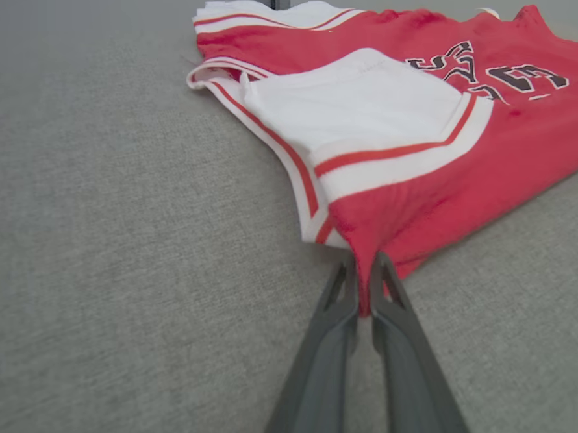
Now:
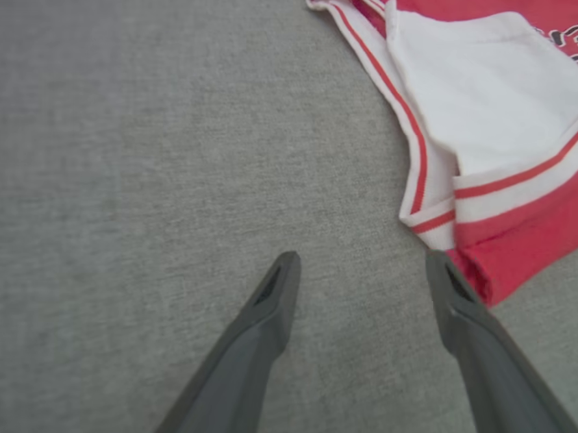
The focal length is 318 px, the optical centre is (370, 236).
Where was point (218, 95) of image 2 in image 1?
[198, 345]
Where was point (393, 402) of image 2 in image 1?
out of view
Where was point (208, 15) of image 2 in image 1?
[169, 215]
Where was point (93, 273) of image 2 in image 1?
out of view
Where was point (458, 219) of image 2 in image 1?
moved
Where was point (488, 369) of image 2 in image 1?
on the gripper
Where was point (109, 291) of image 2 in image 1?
out of view
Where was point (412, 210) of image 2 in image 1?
moved
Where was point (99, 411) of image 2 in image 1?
out of view
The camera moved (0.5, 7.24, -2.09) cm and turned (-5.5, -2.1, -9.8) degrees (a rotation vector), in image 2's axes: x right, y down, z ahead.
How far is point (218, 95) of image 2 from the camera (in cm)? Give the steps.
Match in image 1: (198, 345)
Lens distortion: small
Without the rotation = (198, 345) rotated by (5.5, 2.1, 9.8) degrees = (204, 282)
Parallax in y = 282 - 95 = 187 px
Pixels from centre = 282 - 236 = 46 px
Depth = (focal length * move down - pixels from centre * move ahead) / parallax = (318 * 7.24 - 46 * (-2.09)) / 187 = (2302.32 - (-96.14)) / 187 = 2398.46 / 187 = 12.8 cm
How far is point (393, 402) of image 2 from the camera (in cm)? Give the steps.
Match in image 1: out of view, so can't triangulate
Depth ~ 10.1 cm
